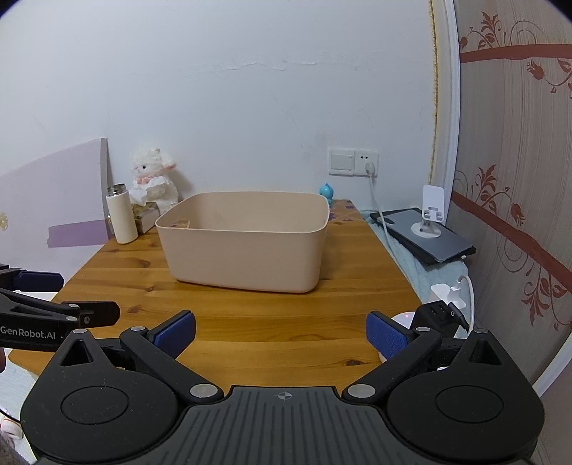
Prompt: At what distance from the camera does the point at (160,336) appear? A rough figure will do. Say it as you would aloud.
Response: nine centimetres

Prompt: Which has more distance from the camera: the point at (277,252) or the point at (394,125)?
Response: the point at (394,125)

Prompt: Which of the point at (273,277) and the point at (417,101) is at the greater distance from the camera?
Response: the point at (417,101)

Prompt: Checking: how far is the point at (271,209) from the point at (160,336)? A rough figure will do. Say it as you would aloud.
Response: fifty centimetres

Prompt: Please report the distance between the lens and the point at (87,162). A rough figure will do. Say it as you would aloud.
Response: seventy-three centimetres

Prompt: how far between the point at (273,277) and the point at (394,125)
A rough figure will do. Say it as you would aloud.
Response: seventy centimetres

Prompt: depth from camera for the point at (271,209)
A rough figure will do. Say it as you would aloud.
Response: fifty-eight centimetres

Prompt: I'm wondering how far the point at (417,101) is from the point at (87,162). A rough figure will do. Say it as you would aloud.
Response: one hundred eighteen centimetres

